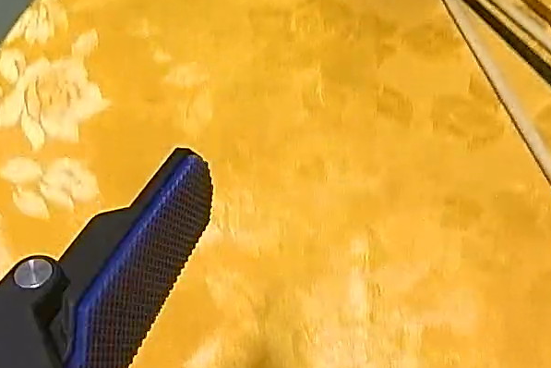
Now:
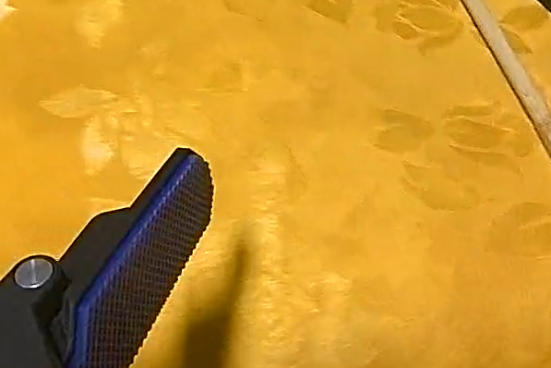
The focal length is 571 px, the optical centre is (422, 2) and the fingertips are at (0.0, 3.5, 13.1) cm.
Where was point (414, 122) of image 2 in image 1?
[468, 205]
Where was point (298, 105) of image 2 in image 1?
[374, 194]
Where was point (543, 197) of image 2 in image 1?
out of view
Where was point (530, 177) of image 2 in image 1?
out of view
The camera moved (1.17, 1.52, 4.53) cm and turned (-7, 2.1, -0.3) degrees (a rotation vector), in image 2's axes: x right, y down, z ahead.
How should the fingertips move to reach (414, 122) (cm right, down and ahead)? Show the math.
Same point in image 1: (468, 205)
Lens distortion: small
With the camera's turn undone = (468, 205) rotated by (7, -2.1, 0.3) degrees = (445, 129)
Disparity in x = 445 - 414 = 31 px
Pixels from centre = 445 - 422 = 23 px
Depth = (focal length · move right - pixels from centre · move ahead) / disparity = (571 · 1.17 - 23 · 4.53) / 31 = (668.07 - 104.19) / 31 = 563.88 / 31 = 18.2 cm
Right of the camera = (x - centre x) · depth / focal length = (414 - 422) · 18.2 / 571 = -0.3 cm
Down from the camera = (y - centre y) · depth / focal length = (122 - 2) · 18.2 / 571 = 3.8 cm
From the fingertips = (right, down, depth) - fingertips = (-0.3, 3.8, 18.2) - (0.0, 3.5, 13.1) = (-0.3, 0.3, 5.1) cm
Is that point where the fingertips would close? no
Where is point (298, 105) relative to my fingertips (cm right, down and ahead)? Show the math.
Same point in image 1: (374, 194)
Lens distortion: small
With the camera's turn undone = (374, 194) rotated by (7, -2.1, 0.3) degrees = (354, 119)
Disparity in x = 354 - 298 = 56 px
Pixels from centre = 354 - 422 = -68 px
Depth = (focal length · move right - pixels from centre · move ahead) / disparity = (571 · 1.17 - (-68) · 4.53) / 56 = (668.07 - (-308.04)) / 56 = 976.11 / 56 = 17.4 cm
Right of the camera = (x - centre x) · depth / focal length = (298 - 422) · 17.4 / 571 = -3.8 cm
Down from the camera = (y - centre y) · depth / focal length = (105 - 2) · 17.4 / 571 = 3.1 cm
From the fingertips = (right, down, depth) - fingertips = (-3.8, 3.1, 17.4) - (0.0, 3.5, 13.1) = (-3.8, -0.4, 4.3) cm
Is that point where the fingertips would close? no
